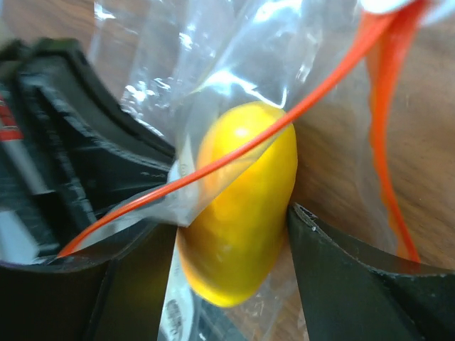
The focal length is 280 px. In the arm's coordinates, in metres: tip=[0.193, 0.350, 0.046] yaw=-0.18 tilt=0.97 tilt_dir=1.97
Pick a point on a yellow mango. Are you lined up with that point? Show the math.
Yellow mango: at (242, 192)
Where the gripper would land, going straight down: (230, 208)
Offset right in the picture ≈ 0.020 m
Offset up in the picture ≈ 0.013 m
Picture right, in the arm's axes = (cos(yaw), sin(yaw)) = (cos(-0.18), sin(-0.18)) = (0.984, -0.179)
Picture up, in the arm's axes = (-sin(yaw), cos(yaw)) = (0.179, 0.984)
Move = offset right × picture right + offset up × picture up = 0.020 × (0.984, -0.179) + 0.013 × (0.179, 0.984) = (0.022, 0.009) m
Target = tip + move = (0.193, 0.350) + (0.022, 0.009) = (0.215, 0.359) m
Distance to move = √(0.022² + 0.009²) = 0.024 m
Lined up (within 0.02 m)? 0.024 ≥ 0.02, so no
